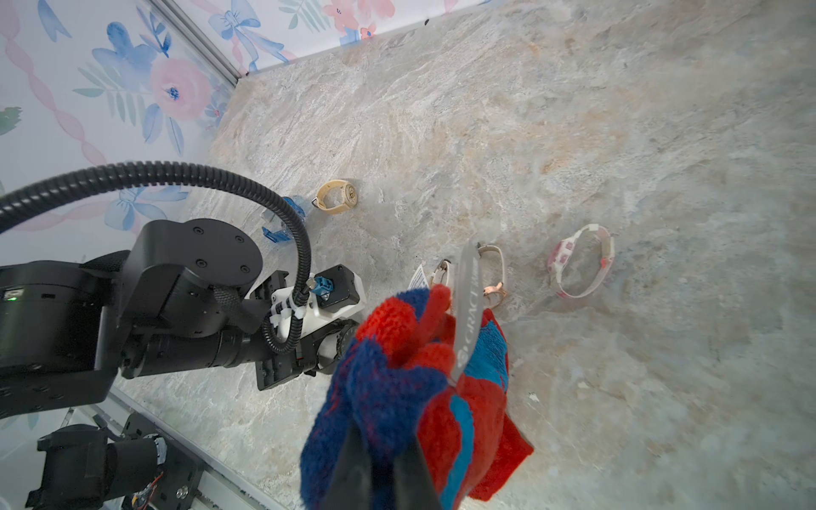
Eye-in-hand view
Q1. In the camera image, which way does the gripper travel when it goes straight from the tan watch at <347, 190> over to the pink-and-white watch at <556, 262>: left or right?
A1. Right

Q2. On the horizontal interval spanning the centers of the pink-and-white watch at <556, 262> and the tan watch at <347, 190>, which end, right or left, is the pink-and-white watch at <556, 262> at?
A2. Right

